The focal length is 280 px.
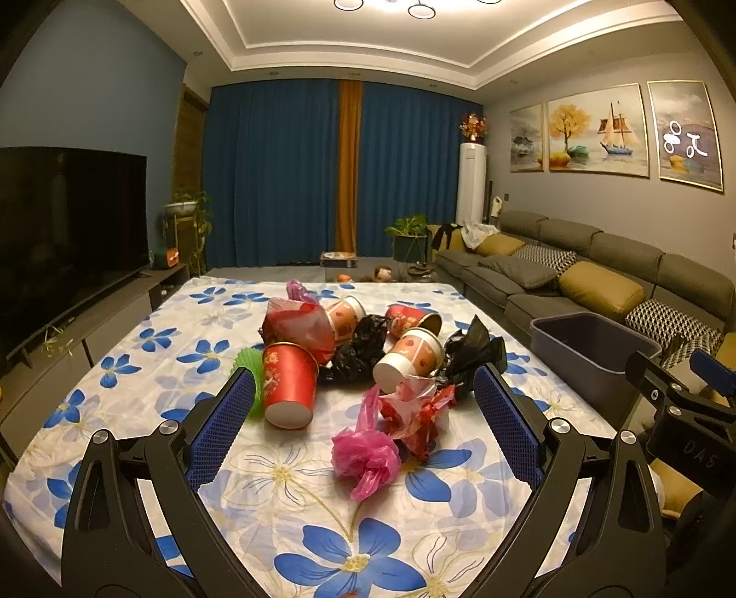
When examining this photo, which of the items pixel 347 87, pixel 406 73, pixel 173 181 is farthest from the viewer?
pixel 347 87

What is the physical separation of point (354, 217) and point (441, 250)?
1.158 metres

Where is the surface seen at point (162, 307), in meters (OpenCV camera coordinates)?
(-0.475, 0.035, 0.531)

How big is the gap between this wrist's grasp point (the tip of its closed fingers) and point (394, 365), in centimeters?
19.9

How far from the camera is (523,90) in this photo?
215.8cm

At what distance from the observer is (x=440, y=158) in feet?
10.466

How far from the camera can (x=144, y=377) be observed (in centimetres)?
30.4

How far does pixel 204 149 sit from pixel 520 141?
12.119 feet

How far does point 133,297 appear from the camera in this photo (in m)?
1.196

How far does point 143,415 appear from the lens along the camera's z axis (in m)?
0.238

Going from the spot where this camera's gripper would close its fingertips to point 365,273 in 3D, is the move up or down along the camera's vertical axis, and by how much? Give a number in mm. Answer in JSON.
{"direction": "up", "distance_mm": 156}

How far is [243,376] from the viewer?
9.8cm

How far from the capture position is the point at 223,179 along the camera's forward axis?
286.8cm

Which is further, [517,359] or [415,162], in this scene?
[415,162]

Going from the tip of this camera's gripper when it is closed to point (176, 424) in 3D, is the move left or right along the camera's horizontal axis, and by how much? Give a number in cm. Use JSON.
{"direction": "left", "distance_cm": 5.7}

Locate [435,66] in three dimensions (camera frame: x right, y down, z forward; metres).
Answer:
(0.813, -2.635, 2.394)

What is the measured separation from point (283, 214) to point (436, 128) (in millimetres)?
2207

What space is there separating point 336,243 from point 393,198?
0.891 m

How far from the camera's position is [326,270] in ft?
5.892

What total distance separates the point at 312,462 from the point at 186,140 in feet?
10.734

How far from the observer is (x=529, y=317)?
1.336 m

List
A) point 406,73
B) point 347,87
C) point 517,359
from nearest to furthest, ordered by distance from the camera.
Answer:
point 517,359 → point 406,73 → point 347,87

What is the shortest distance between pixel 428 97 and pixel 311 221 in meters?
2.225

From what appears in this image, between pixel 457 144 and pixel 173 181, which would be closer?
pixel 173 181

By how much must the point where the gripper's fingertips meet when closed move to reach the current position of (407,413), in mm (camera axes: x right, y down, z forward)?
(40, 79, 116)

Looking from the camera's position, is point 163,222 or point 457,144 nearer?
point 163,222

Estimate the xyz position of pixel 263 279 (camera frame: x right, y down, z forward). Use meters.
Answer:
(-1.063, -0.140, 2.806)
